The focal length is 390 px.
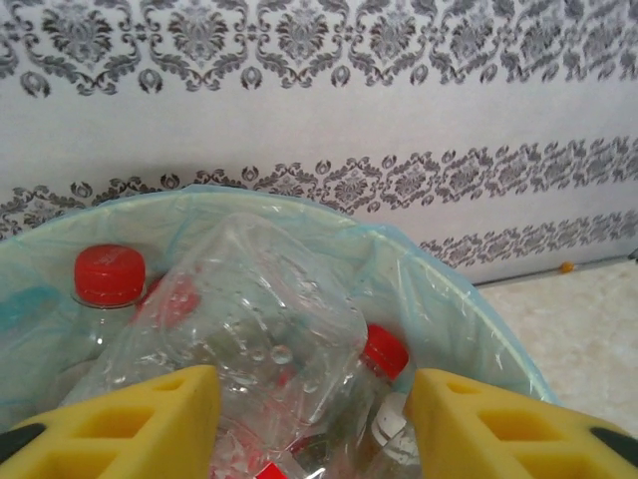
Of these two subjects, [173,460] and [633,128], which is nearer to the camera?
[173,460]

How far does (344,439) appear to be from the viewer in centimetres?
19.6

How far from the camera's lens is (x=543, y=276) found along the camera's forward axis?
595mm

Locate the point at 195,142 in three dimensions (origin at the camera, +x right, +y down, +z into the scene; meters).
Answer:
(-0.080, -0.069, 0.269)

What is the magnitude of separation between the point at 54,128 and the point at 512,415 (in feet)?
0.889

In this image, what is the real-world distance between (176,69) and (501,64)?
23.1 centimetres

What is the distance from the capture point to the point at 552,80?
315 mm

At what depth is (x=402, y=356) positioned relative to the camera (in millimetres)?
202

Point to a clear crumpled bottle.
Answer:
(259, 319)

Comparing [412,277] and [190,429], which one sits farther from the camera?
[412,277]

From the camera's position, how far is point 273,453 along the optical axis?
0.176 meters

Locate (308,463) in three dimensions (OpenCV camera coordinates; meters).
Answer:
(-0.002, 0.104, 0.183)

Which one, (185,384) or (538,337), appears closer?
(185,384)

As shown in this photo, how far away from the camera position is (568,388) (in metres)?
0.475

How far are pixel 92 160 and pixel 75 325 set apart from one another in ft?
0.376

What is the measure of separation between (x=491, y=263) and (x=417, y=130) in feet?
1.022

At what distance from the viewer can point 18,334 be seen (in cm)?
18.7

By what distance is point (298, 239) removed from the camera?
0.208 metres
